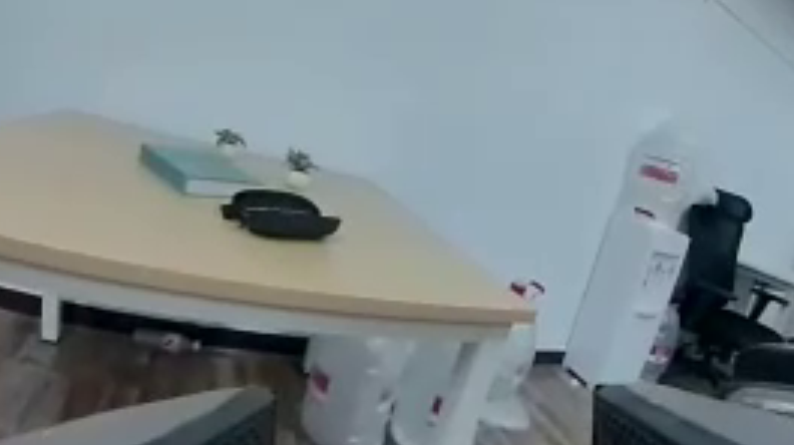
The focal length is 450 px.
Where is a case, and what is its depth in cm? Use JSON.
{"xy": [278, 214], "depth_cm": 65.7}
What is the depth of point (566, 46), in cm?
190.5
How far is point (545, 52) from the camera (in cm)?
186.4
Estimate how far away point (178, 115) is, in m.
1.34
